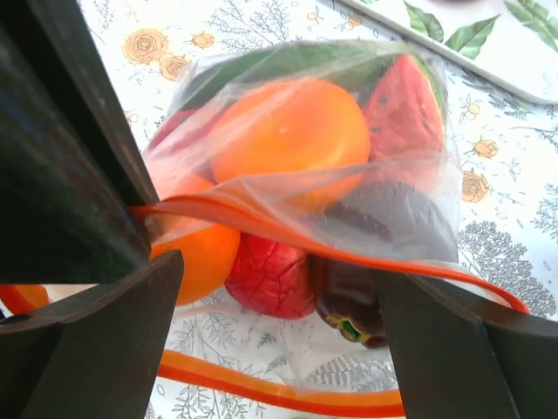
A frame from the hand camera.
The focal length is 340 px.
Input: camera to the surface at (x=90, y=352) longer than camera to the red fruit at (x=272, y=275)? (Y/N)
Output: N
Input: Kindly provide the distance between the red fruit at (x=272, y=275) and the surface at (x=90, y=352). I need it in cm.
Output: 11.6
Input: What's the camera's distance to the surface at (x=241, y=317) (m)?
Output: 0.258
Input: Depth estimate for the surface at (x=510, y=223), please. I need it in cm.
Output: 27.3
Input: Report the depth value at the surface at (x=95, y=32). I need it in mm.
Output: 329
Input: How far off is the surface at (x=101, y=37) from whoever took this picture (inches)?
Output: 12.9
